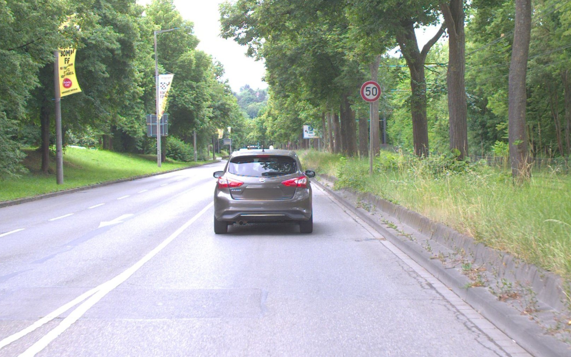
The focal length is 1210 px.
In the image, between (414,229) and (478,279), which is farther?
(414,229)

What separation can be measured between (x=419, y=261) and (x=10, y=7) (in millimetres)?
27338

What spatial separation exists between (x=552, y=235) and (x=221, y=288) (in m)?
3.91

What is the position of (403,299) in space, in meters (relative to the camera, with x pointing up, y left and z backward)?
(-1.23, -1.21, -12.38)

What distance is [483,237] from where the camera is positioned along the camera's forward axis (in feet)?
48.4

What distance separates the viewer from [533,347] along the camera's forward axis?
9013mm

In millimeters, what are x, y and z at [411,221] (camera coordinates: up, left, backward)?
(-787, -2293, -21924)

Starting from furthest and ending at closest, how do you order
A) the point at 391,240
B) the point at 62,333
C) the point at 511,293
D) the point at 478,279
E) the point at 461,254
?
the point at 391,240, the point at 461,254, the point at 478,279, the point at 511,293, the point at 62,333

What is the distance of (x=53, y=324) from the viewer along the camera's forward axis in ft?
34.5

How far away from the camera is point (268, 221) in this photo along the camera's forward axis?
20419mm

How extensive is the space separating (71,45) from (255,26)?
916cm

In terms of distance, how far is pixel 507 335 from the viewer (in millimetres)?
9912

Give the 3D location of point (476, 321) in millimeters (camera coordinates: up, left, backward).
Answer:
(-1264, -1706, -10761)

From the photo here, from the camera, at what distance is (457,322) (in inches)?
425

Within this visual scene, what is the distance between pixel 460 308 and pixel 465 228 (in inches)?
136

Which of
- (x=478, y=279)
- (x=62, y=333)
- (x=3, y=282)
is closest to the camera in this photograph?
(x=62, y=333)

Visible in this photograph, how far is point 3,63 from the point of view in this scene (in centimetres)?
4170

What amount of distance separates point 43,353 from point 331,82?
2493 inches

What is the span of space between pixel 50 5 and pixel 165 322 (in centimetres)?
3317

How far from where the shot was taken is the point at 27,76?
4731 centimetres

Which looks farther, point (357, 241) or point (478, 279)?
point (357, 241)

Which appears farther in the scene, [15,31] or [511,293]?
[15,31]

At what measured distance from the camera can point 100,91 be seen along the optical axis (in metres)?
60.0
